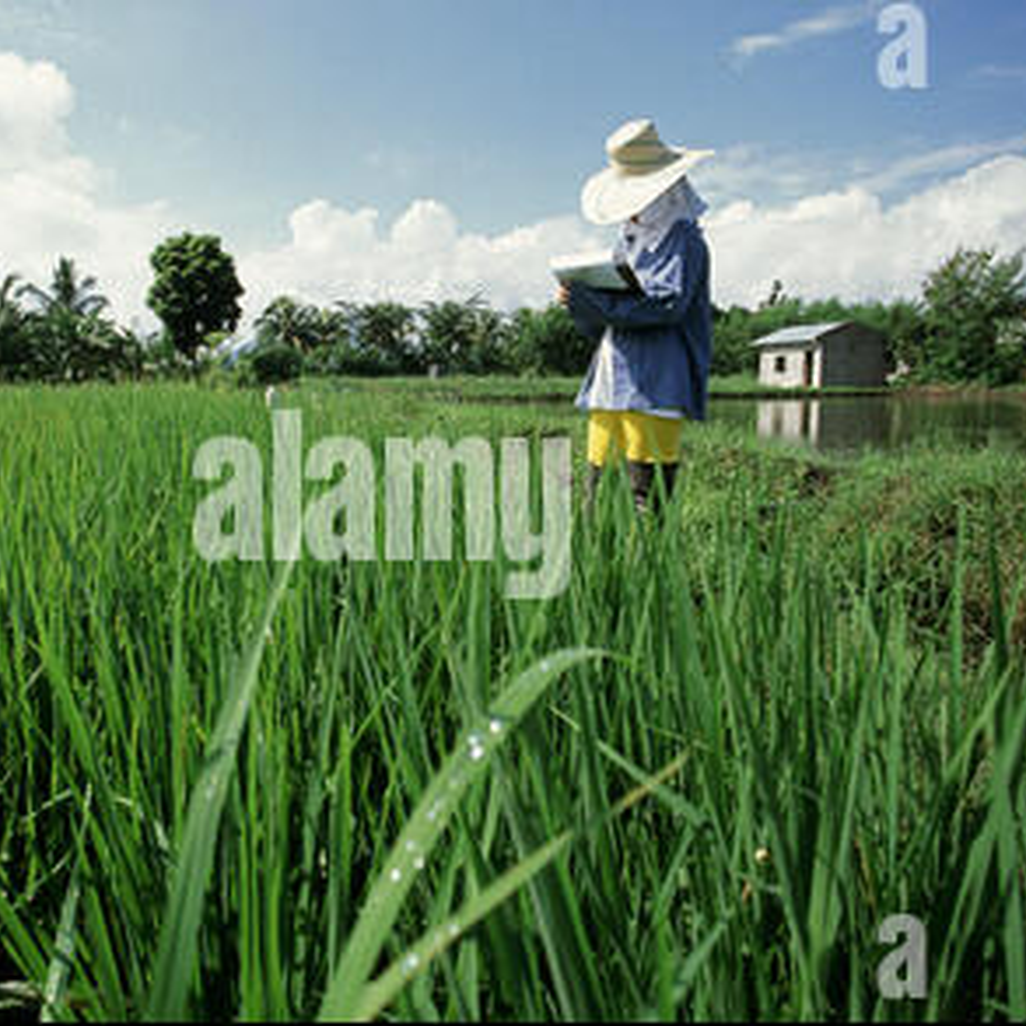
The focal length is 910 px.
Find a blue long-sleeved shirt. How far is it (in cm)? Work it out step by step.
Pixel: (653, 330)
Edges: (635, 407), (677, 222)
Span in pixels = sqrt((677 - 635)^2 + (407 - 222)^2) = 190 px
Physical span: about 63.4 cm
Depth = focal length * physical span / span in pixels = 910 * 63.4 / 190 = 303.7 cm
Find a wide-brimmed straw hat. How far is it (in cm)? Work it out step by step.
Pixel: (635, 173)
Edges: (586, 211), (702, 148)
Span in pixels = sqrt((702 - 586)^2 + (211 - 148)^2) = 132 px
Physical span: about 45.1 cm
Depth = focal length * physical span / span in pixels = 910 * 45.1 / 132 = 310.9 cm
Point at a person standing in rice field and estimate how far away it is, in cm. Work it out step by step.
Pixel: (646, 313)
Edges: (642, 509), (649, 124)
Span in pixels = sqrt((649 - 642)^2 + (509 - 124)^2) = 385 px
Physical span: about 128.1 cm
Depth = focal length * physical span / span in pixels = 910 * 128.1 / 385 = 302.8 cm
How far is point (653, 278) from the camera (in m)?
2.92
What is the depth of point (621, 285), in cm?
300.9
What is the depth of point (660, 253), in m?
2.93
